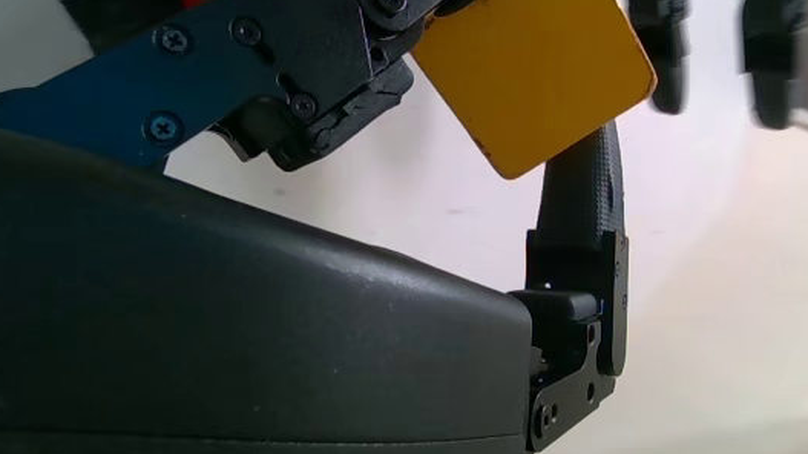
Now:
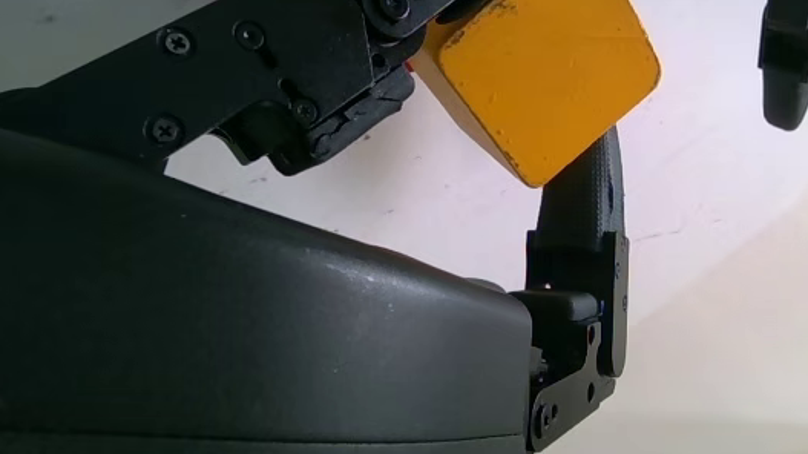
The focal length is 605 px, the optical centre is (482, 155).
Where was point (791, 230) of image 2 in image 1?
[728, 233]
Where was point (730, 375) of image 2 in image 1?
[704, 386]
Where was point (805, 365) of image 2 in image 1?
[771, 361]
